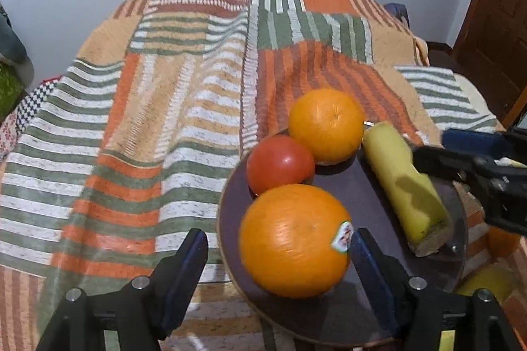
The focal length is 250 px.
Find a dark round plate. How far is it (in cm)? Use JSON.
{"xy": [337, 317], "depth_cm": 13.3}
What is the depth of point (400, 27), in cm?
42.9
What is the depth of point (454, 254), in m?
0.145
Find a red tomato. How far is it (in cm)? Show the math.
Location: (280, 163)
Endpoints: (245, 170), (311, 152)
Span in pixels = √((311 − 245)² + (170 − 152)²) = 68 px
Actual span ≈ 4.7 cm
Distance = focal length × actual span ÷ span in pixels = 250 × 4.7 ÷ 68 = 17.3 cm
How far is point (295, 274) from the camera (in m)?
0.114
